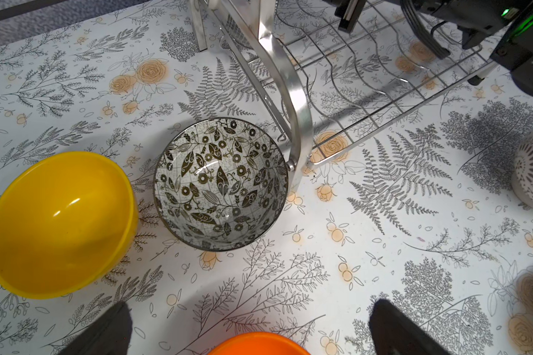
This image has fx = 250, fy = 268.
(1) how much do we shift the wrist sideways to center the fingers on the yellow bowl located at (62, 224)
Solution: left: 17.7 cm
(2) Estimate the distance between the fingertips and the dish rack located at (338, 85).
Solution: 31.4 cm
(3) Tell me which way, left or right, the TCP should go for the dark floral bowl located at (221, 179).
Solution: left
(4) Give the along-axis distance from the fingertip plane to the dark floral bowl located at (221, 179).
Solution: 17.3 cm
(5) After going 5 cm forward, am I still short of the yellow bowl located at (62, 224)?
Solution: yes
